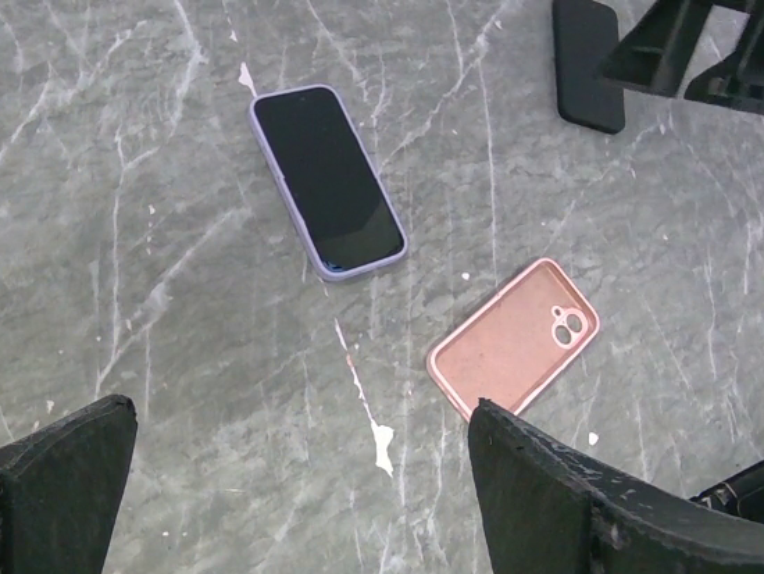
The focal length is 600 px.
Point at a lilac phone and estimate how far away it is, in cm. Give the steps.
Pixel: (318, 160)
Edges: (286, 90), (368, 269)
Apparent span = √((368 - 286)² + (269 - 90)²) = 197 px
Physical span ≈ 15.1 cm
Distance from the camera = focal length × physical span / apparent span = 600 × 15.1 / 197 = 46.0 cm
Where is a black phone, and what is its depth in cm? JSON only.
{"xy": [573, 61], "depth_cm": 56.8}
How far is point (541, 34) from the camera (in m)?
0.573
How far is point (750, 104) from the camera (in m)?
0.365
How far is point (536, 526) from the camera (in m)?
0.101
